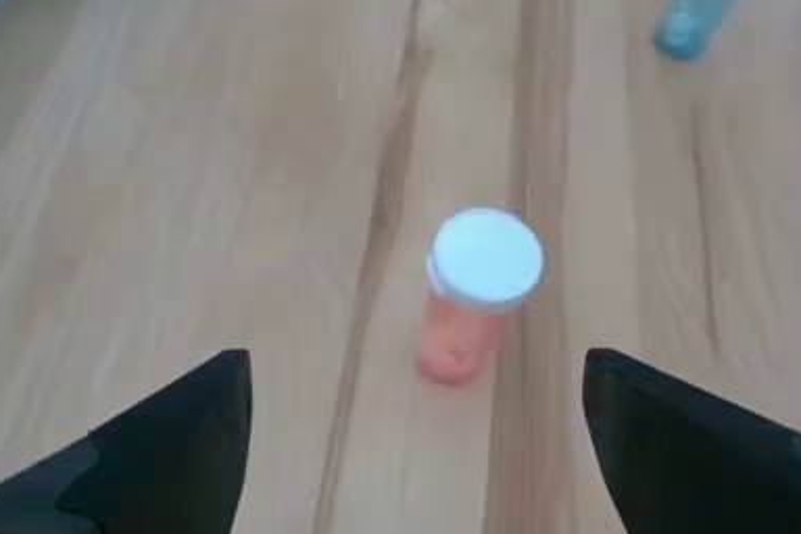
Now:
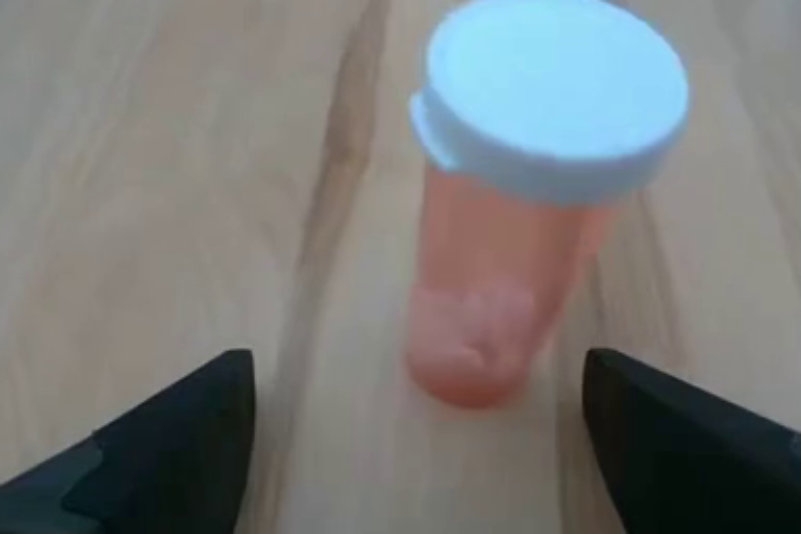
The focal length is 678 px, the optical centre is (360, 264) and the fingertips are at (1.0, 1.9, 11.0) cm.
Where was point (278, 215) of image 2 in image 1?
[342, 268]
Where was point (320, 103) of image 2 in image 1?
[368, 189]
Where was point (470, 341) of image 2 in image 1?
[449, 351]
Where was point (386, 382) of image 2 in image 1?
[404, 371]
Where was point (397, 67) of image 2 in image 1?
[419, 160]
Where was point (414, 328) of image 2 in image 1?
[420, 342]
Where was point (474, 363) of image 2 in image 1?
[452, 363]
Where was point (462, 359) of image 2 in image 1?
[445, 361]
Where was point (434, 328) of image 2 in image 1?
[431, 344]
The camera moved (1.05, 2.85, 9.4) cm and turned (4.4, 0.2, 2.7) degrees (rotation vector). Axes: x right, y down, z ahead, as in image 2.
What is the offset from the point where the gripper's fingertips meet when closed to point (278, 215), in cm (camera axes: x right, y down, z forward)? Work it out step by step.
Same point in image 1: (342, 268)
Lens distortion: small
With the camera's turn undone = (342, 268) rotated by (-4.4, -0.2, -2.7) degrees = (341, 321)
Disparity in y = 321 - 215 = 106 px
Pixels from centre = 321 - 264 = 57 px
Depth = (focal length × move down - pixels from centre × move ahead) / disparity = (678 × 2.85 - 57 × 9.4) / 106 = (1932.3 - 535.8) / 106 = 1396.5 / 106 = 13.2 cm
Right of the camera = (x - centre x) × depth / focal length = (278 - 360) × 13.2 / 678 = -1.6 cm
Down from the camera = (y - centre y) × depth / focal length = (215 - 264) × 13.2 / 678 = -1.0 cm
Offset = (right, down, depth) - fingertips = (-1.6, -1.0, 13.2) - (1.0, 1.9, 11.0) = (-2.6, -2.9, 2.2) cm
Is that point where the fingertips would close? no
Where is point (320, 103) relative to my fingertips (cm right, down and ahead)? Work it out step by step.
Same point in image 1: (368, 189)
Lens distortion: small
With the camera's turn undone = (368, 189) rotated by (-4.4, -0.2, -2.7) degrees = (363, 241)
Disparity in y = 241 - 103 = 138 px
Pixels from centre = 241 - 264 = -23 px
Depth = (focal length × move down - pixels from centre × move ahead) / disparity = (678 × 2.85 - (-23) × 9.4) / 138 = (1932.3 - (-216.2)) / 138 = 2148.5 / 138 = 15.6 cm
Right of the camera = (x - centre x) × depth / focal length = (320 - 360) × 15.6 / 678 = -0.9 cm
Down from the camera = (y - centre y) × depth / focal length = (103 - 264) × 15.6 / 678 = -3.7 cm
Offset = (right, down, depth) - fingertips = (-0.9, -3.7, 15.6) - (1.0, 1.9, 11.0) = (-1.9, -5.6, 4.6) cm
Is that point where the fingertips would close? no
